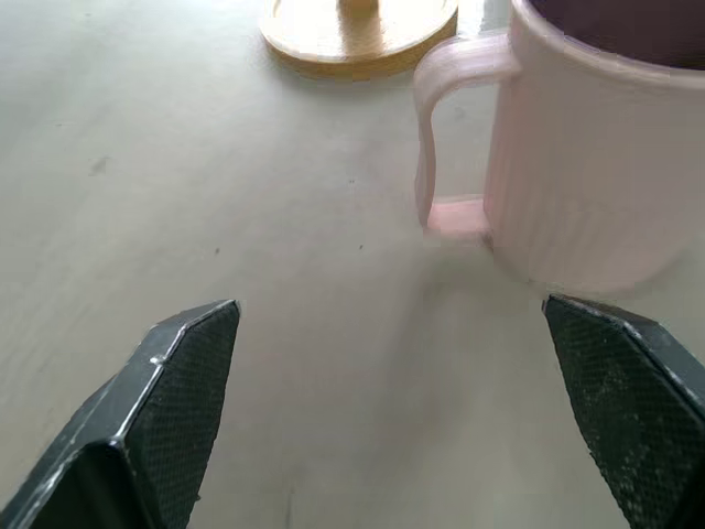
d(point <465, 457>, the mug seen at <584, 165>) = 0.09m.
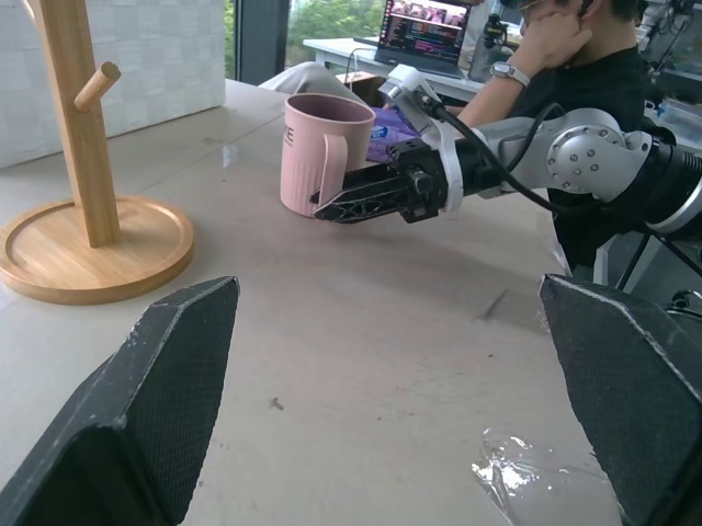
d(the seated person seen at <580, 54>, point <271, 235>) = 0.74m.
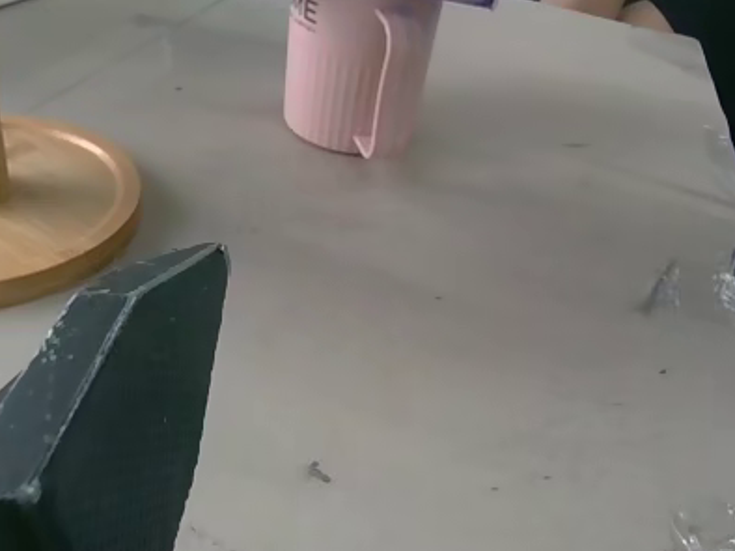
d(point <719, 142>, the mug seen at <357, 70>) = 0.27m.
